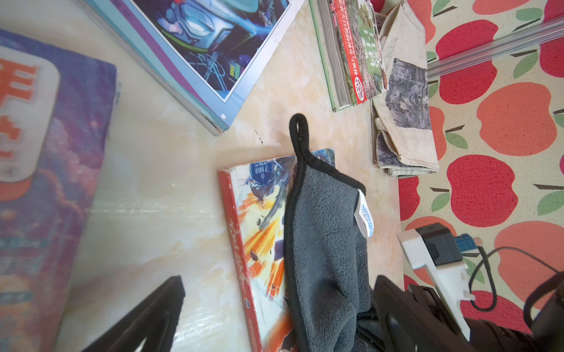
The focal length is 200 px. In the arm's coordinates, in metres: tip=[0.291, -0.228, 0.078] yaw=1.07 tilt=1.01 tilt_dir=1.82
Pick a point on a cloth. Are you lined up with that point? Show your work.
Cloth: pixel (326, 255)
Going straight down, the gripper lands at: (207, 259)
Error right in the image ≈ 0.105 m
Error up in the image ≈ -0.012 m (measured parallel to the ground, though from here the point appears above the landing spot)
Image right, in the arm's axes = (cos(yaw), sin(yaw)) = (cos(1.07), sin(1.07)) = (0.480, 0.877)
Image up, in the arm's axes = (-sin(yaw), cos(yaw)) = (-0.877, 0.480)
Move = error right × image right + error up × image up = 0.105 × (0.480, 0.877) + (-0.012) × (-0.877, 0.480) = (0.061, 0.086) m
Goal = tip + move = (0.291, -0.228) + (0.061, 0.086) = (0.352, -0.142) m
Distance to move = √(0.061² + 0.086²) = 0.105 m
Lined up (within 0.02 m)? 0.105 ≥ 0.02, so no
